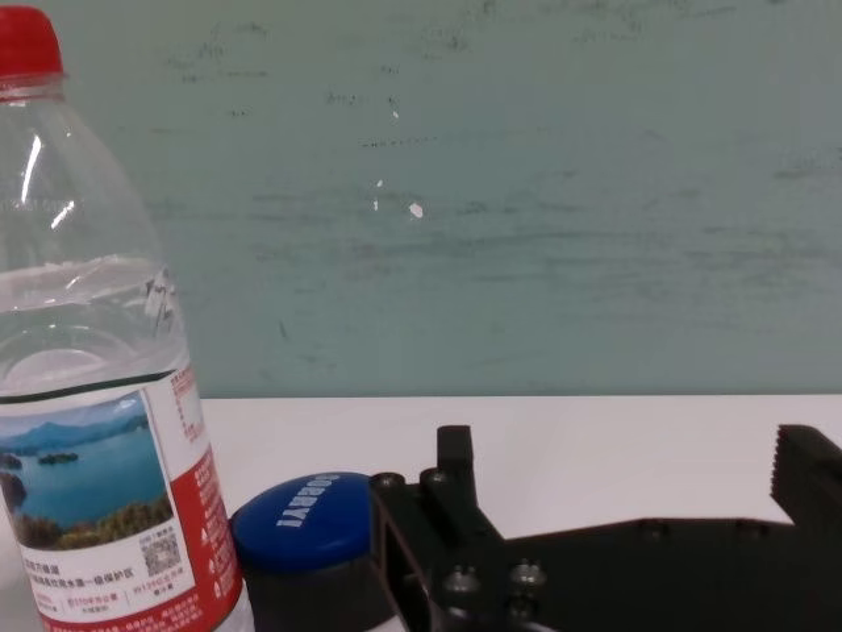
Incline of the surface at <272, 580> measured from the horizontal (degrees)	56
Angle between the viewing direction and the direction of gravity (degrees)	74
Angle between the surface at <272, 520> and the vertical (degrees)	88
